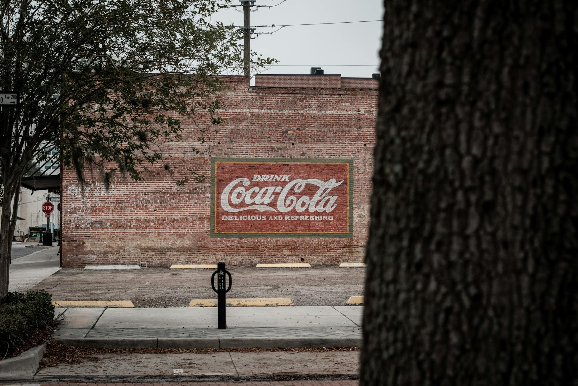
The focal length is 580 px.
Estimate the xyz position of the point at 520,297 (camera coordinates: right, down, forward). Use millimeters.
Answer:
(685, 310, 1716)

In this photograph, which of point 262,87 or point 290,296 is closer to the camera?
point 290,296

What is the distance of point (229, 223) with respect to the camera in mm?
21812

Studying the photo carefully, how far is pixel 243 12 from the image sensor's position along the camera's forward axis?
94.7 ft

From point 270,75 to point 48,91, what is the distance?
5213cm

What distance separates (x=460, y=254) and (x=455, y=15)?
2.45ft

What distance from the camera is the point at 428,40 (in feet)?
6.08

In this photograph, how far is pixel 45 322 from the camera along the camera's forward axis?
9383mm

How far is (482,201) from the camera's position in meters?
1.75

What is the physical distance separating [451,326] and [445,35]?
905 mm

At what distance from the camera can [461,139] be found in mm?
1784

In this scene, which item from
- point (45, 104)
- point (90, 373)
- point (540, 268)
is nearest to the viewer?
point (540, 268)

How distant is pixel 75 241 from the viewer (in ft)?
69.4

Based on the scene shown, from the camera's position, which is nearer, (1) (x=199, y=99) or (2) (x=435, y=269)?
(2) (x=435, y=269)

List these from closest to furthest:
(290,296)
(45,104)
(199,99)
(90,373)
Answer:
(90,373) < (45,104) < (290,296) < (199,99)

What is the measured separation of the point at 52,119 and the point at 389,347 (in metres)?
9.34

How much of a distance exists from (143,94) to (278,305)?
5.55 m

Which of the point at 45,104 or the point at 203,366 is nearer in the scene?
the point at 203,366

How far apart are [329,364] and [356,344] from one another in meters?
1.22

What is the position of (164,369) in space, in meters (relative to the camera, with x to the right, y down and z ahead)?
(-1.66, 2.35, 7.71)

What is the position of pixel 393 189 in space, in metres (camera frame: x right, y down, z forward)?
(0.34, -0.01, 1.89)

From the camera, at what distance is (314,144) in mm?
22141

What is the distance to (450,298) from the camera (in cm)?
177
